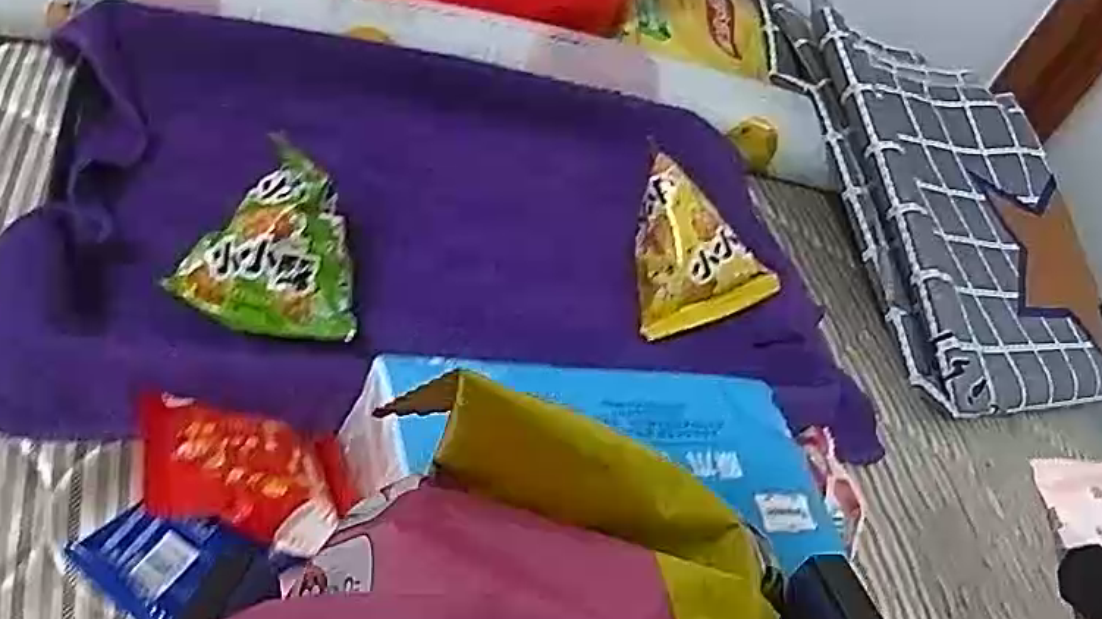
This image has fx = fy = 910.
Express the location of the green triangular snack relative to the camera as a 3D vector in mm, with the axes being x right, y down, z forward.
(-91, -21, 308)
